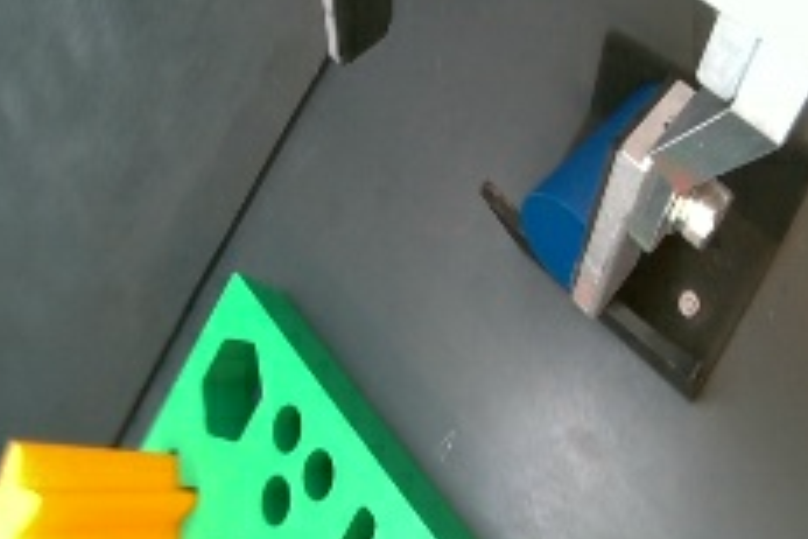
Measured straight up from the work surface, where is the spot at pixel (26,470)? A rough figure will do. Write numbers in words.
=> Fourteen centimetres
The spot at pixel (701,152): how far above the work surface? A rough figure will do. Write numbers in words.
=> Twenty-two centimetres
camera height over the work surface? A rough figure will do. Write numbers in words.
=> Thirty-two centimetres
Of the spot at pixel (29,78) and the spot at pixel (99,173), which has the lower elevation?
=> The spot at pixel (99,173)
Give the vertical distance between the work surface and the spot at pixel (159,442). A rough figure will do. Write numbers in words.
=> Five centimetres
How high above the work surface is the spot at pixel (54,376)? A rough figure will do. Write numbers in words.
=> Five centimetres
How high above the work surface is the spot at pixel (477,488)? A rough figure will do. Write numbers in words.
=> Zero centimetres
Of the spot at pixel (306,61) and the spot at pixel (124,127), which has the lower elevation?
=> The spot at pixel (306,61)
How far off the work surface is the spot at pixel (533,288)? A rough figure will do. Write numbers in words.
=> Zero centimetres
